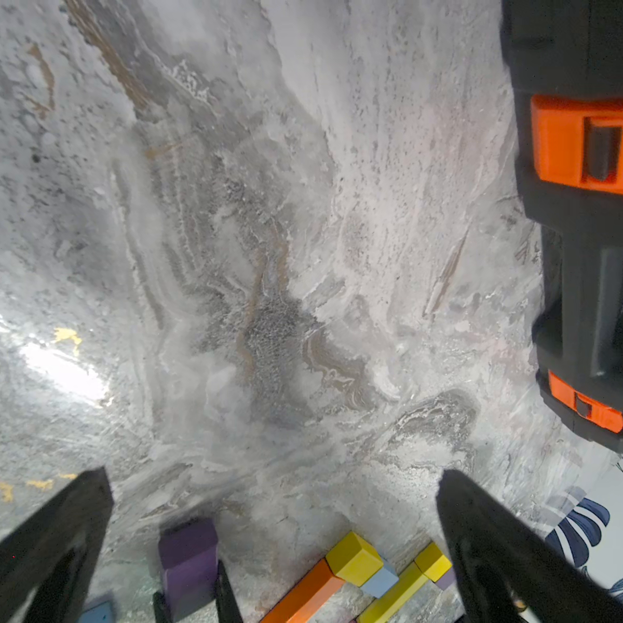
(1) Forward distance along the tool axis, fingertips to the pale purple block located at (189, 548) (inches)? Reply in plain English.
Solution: In the gripper's forward direction, the gap from the tips to the pale purple block located at (189, 548) measures 1.9 inches.
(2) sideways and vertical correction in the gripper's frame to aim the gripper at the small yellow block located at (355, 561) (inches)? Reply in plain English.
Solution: To center the small yellow block located at (355, 561) on the tool axis, the gripper moves 2.6 inches to the right and 8.7 inches down.
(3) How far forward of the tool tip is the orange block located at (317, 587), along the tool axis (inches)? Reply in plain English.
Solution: Measured along the approach axis, the fingertips are short of the orange block located at (317, 587) by 3.5 inches.
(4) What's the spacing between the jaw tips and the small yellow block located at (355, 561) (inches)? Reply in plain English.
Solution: The small yellow block located at (355, 561) is located 9.9 inches from the end effector's fingertips.
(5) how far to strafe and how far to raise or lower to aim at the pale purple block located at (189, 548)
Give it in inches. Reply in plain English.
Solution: Before approaching the pale purple block located at (189, 548), the arm must first move 1.8 inches to the left and 4.4 inches down.
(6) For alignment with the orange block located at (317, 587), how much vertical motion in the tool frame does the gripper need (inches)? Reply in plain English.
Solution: Relative to where the jaws point in the wrist view, the orange block located at (317, 587) is 9.2 inches down.
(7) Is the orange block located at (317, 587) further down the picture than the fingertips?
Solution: Yes.
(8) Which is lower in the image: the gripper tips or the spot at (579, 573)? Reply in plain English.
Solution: The spot at (579, 573) is lower in the image.
